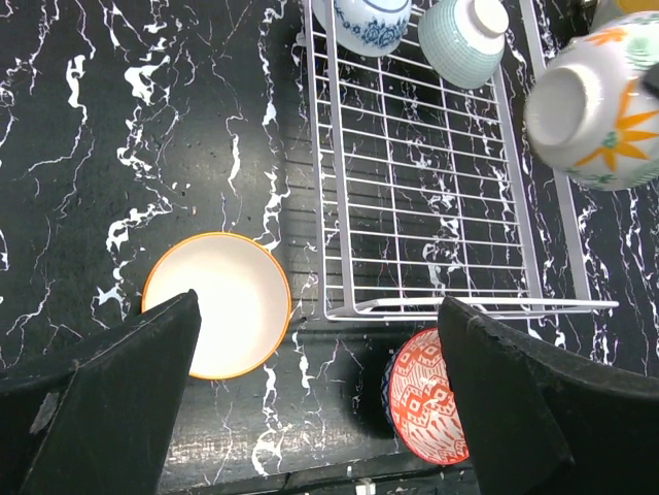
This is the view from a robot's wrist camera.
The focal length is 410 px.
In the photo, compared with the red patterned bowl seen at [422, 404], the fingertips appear higher.
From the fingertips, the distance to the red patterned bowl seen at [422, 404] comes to 304mm.
